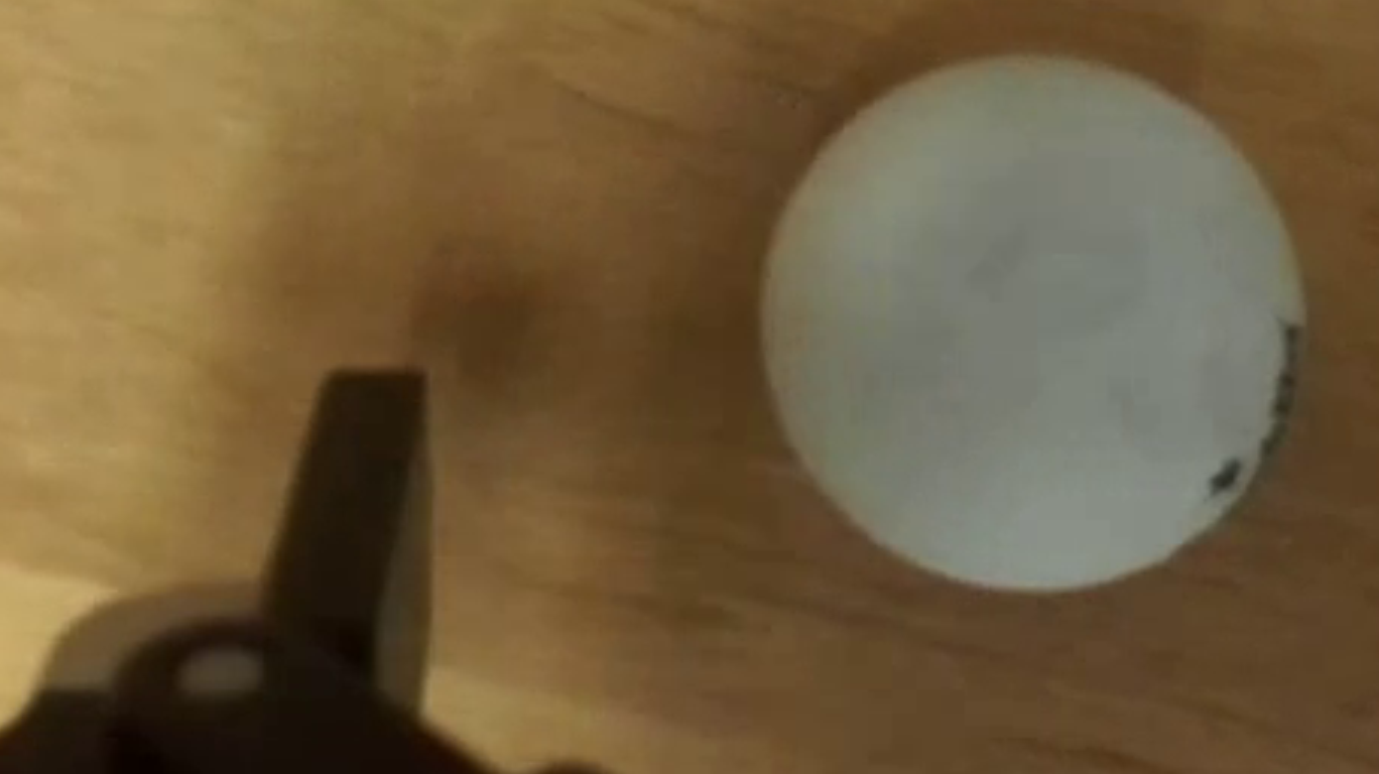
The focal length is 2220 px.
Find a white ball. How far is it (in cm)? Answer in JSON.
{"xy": [1026, 273], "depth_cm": 16.0}
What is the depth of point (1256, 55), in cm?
18.5
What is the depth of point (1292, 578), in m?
0.191
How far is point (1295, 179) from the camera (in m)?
0.187
